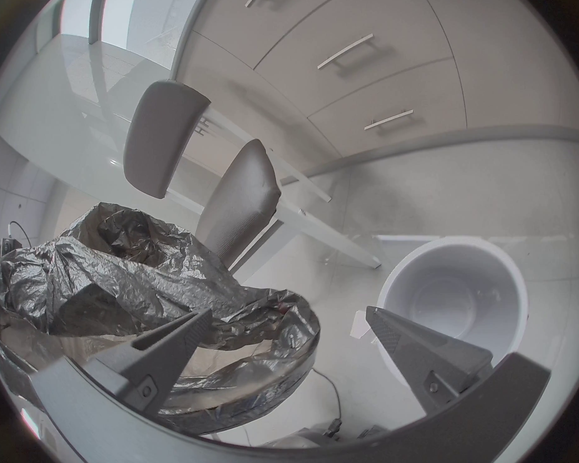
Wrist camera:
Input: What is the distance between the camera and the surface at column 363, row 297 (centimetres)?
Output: It's 47.1 centimetres away.
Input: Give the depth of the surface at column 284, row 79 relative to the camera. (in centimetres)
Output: The camera is 34.5 centimetres from the surface at column 284, row 79.
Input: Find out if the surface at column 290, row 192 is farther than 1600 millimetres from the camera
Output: nope
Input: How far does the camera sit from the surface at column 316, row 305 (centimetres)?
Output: About 58.3 centimetres from the camera.
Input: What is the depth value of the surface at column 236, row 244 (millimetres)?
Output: Somewhere near 227 millimetres.
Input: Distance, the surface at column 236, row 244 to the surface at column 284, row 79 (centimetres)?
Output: The distance is about 45.8 centimetres.
